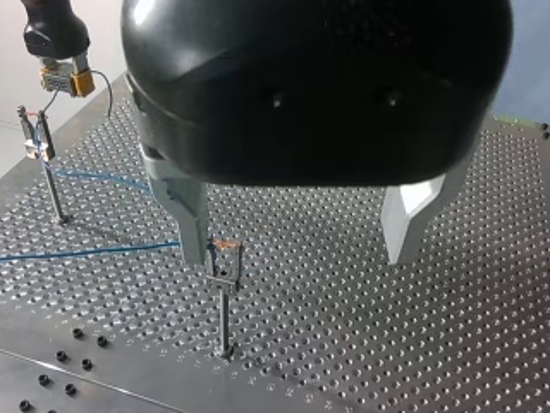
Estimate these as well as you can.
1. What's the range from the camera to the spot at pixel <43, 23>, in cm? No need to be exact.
51 cm
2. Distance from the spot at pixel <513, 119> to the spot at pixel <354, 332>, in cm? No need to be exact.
59 cm
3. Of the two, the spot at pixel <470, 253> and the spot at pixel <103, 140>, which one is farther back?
The spot at pixel <103, 140>
